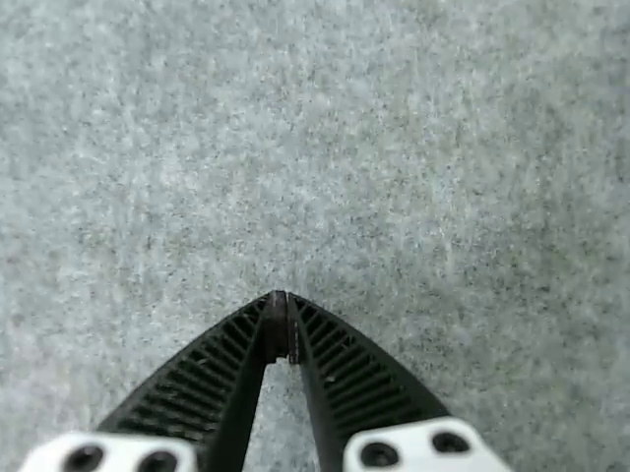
Range to the spot at (541, 242), in cm? Roughly is fine. Use a full sentence.
The range from the camera to the spot at (541, 242) is 12 centimetres.
Distance of the spot at (380, 373) from the lens, in cm? Roughly is fine. Use a full sentence.
The camera's distance to the spot at (380, 373) comes out to 10 centimetres.
How far back from the lens is the spot at (537, 144), in cm? Roughly is fine. Tell me briefly.
The spot at (537, 144) sits 13 centimetres from the camera.
Please tell me the depth of the spot at (471, 37) as seen from the camera. [cm] Roughly is fine. Tell me briefly.
The spot at (471, 37) sits 13 centimetres from the camera.
Tell me the distance from the camera to the spot at (186, 191). [cm] Roughly is fine. Tell me briefly.
The spot at (186, 191) sits 14 centimetres from the camera.
The spot at (282, 158) — depth, in cm? Roughly is fine. Tell me briefly.
The spot at (282, 158) sits 14 centimetres from the camera.
So how far away from us is the spot at (120, 60) in this picture, in cm? Roughly is fine. Use a full sentence.
The z-distance from the camera to the spot at (120, 60) is 15 centimetres.
need distance the spot at (537, 144) to the spot at (282, 158)
[cm] Roughly is fine. Use a full sentence.
The straight-line distance between the spot at (537, 144) and the spot at (282, 158) is 7 centimetres.
